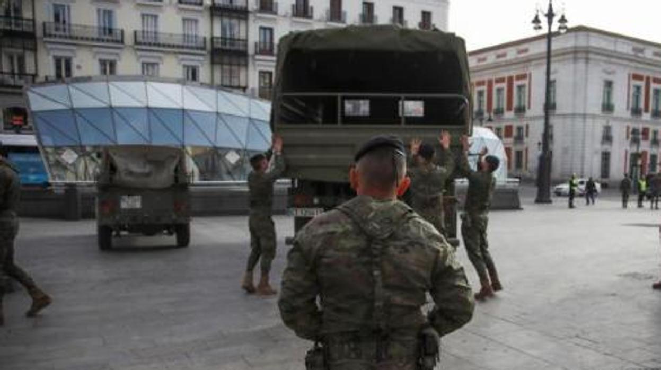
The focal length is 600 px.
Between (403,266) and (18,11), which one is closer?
(403,266)

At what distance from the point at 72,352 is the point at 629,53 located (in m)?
62.2

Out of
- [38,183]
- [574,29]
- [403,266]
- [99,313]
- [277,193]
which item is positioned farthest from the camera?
[574,29]

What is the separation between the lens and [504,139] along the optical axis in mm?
62125

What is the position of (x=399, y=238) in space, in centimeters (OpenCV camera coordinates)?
(29, 22, 254)

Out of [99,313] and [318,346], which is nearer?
[318,346]

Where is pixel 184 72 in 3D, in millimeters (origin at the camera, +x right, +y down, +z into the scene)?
(-11944, -9186, 49312)

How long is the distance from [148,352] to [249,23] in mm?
48047

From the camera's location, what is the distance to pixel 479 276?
25.5ft

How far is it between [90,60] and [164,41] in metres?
5.87

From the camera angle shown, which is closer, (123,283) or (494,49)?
(123,283)

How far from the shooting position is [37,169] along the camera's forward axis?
28.5 metres

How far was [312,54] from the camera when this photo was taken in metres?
9.57

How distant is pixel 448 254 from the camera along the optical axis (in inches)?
105

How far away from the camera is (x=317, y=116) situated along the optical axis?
10.6 metres

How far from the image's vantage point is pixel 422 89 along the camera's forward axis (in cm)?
992

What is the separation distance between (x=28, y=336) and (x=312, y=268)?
475 centimetres

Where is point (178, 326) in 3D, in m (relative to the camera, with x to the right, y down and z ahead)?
(-1.64, 1.53, 6.50)

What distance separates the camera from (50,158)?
70.9 ft

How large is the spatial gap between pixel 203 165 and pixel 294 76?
15.8m

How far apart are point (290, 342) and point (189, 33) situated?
4690 centimetres

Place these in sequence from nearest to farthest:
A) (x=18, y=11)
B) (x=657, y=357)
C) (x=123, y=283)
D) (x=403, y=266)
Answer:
(x=403, y=266) → (x=657, y=357) → (x=123, y=283) → (x=18, y=11)

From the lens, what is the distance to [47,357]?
17.9 ft
